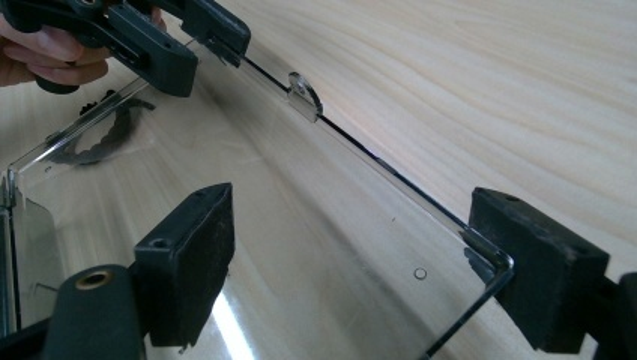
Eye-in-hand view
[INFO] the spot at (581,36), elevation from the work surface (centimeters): 0.0
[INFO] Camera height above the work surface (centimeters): 13.3
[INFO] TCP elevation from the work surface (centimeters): 3.8
